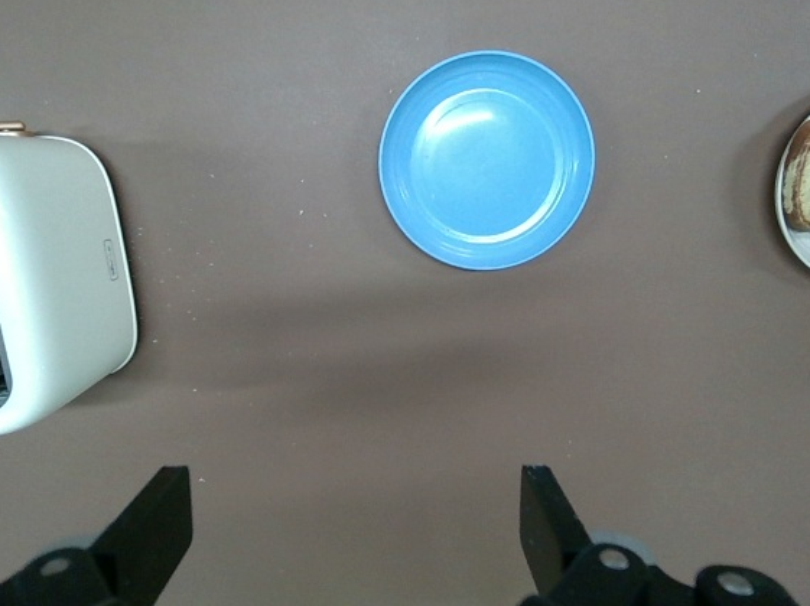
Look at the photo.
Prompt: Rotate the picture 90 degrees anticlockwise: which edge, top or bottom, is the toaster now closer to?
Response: bottom

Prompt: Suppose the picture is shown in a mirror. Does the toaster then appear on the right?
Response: yes

